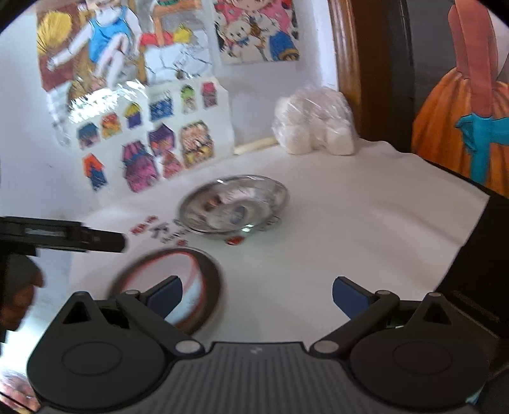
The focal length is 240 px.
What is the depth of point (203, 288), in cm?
19.3
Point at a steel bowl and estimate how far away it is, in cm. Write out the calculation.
Position in the image: (228, 207)
Endpoints: (178, 213), (287, 201)
Span in pixels = sqrt((287 - 178)^2 + (213 - 201)^2) = 110 px
Physical span: about 16.3 cm
Distance = focal length * physical span / span in pixels = 240 * 16.3 / 110 = 35.6 cm
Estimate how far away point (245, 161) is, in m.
0.54
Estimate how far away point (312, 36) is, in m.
0.55
